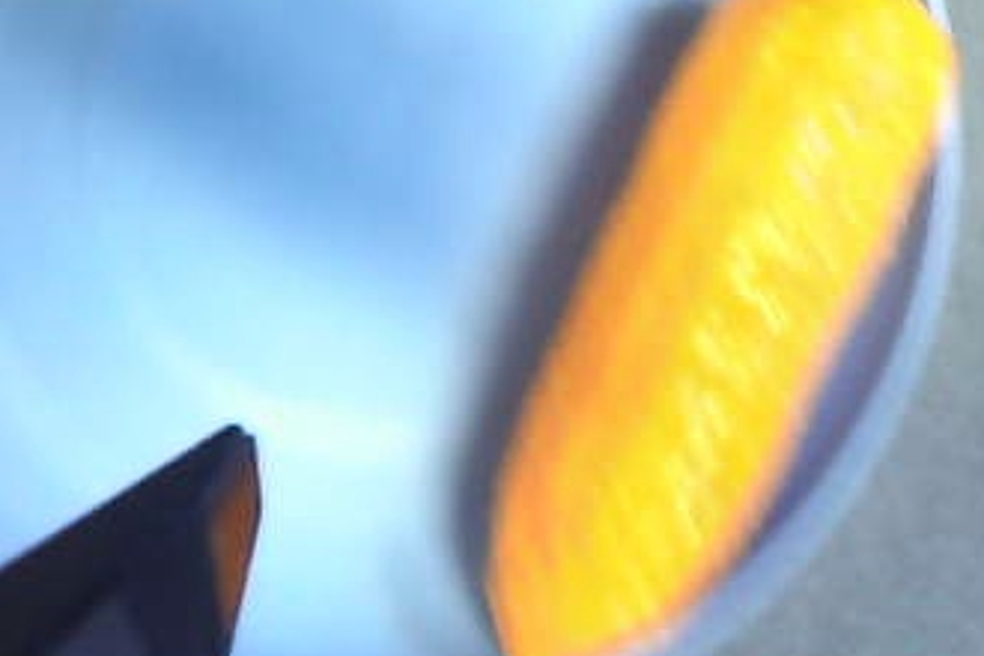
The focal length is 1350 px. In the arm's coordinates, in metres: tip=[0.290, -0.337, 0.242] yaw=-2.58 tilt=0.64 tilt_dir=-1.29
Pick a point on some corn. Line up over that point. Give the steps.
Corn: pixel (723, 311)
Where the gripper would land: (470, 470)
Error right in the picture ≈ 0.038 m
Error up in the picture ≈ 0.028 m
Picture right, in the arm's axes = (cos(yaw), sin(yaw)) = (cos(-2.58), sin(-2.58)) = (-0.846, -0.533)
Picture up, in the arm's axes = (-sin(yaw), cos(yaw)) = (0.533, -0.846)
Move = error right × picture right + error up × picture up = 0.038 × (-0.846, -0.533) + 0.028 × (0.533, -0.846) = (-0.017, -0.044) m
New position = tip + move = (0.290, -0.337) + (-0.017, -0.044) = (0.273, -0.381) m
Distance to move = √((-0.017)² + (-0.044)²) = 0.047 m
Already lined up (within 0.02 m)? 0.047 ≥ 0.02, so no
